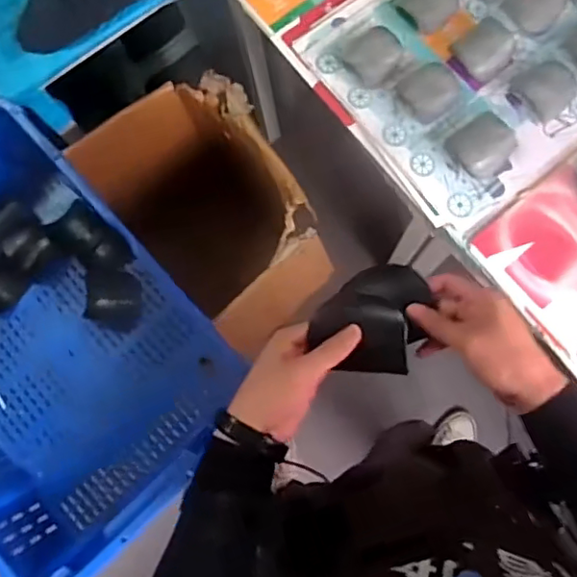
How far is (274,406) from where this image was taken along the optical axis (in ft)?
1.749

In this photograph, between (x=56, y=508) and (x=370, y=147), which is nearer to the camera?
(x=370, y=147)

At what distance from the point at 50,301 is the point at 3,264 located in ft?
0.359

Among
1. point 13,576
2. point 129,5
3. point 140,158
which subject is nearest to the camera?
point 13,576

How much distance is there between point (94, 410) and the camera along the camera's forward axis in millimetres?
1040

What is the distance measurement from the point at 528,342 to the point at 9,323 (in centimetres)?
88.8

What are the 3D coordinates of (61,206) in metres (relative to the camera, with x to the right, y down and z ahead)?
(-0.414, -0.152, 1.070)

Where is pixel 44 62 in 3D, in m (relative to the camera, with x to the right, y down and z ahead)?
(-0.423, -0.393, 0.987)

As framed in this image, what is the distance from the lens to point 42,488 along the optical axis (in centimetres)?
102.6

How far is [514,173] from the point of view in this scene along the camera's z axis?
2.875 ft

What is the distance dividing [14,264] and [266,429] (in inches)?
28.98

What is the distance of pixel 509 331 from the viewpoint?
50.6 centimetres

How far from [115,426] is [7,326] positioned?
0.865 ft

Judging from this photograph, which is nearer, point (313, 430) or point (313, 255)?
point (313, 255)

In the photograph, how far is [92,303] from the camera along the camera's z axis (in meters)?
1.048

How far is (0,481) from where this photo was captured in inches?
38.42

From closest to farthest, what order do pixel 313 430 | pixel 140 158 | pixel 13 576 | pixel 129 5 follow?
1. pixel 13 576
2. pixel 129 5
3. pixel 140 158
4. pixel 313 430

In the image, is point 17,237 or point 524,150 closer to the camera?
point 524,150

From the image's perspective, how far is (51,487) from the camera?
40.40 inches

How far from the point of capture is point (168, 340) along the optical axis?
1.014 metres

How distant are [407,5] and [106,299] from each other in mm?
727

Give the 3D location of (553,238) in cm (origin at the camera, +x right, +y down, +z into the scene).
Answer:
(39.5, -7.7, 86.6)

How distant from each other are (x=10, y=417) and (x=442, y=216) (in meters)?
0.790
